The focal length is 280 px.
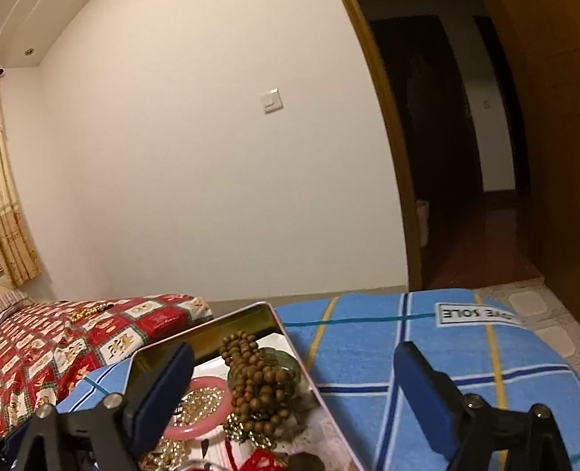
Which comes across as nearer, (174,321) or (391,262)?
(174,321)

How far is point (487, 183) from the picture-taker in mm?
2256

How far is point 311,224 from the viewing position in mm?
1242

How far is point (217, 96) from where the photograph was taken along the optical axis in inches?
44.94

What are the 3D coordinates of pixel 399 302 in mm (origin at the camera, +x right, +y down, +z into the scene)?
(109, 64, 250)

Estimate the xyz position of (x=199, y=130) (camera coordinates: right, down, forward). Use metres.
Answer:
(-0.439, -0.523, 1.222)

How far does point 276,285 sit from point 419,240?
747mm

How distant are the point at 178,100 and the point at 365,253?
120.0cm

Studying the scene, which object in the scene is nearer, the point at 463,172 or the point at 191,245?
the point at 191,245

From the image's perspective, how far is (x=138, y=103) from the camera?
1.246m

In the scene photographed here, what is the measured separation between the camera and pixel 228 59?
41.97 inches

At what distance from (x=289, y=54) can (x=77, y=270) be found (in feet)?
7.329

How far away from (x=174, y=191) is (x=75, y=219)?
1.139 metres

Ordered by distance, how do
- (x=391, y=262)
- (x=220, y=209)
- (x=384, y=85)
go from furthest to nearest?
(x=220, y=209), (x=391, y=262), (x=384, y=85)

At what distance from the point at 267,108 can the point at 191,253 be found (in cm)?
87.9

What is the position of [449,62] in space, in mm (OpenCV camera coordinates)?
(1525, -1763, 1938)

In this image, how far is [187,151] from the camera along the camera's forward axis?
4.175 ft

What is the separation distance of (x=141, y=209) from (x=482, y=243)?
228.5cm

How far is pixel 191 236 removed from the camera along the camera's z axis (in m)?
1.432

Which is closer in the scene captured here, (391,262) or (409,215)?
(409,215)

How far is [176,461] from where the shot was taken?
0.452 ft

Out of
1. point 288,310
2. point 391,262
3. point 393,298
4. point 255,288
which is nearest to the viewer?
point 393,298

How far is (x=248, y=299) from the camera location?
1.478m
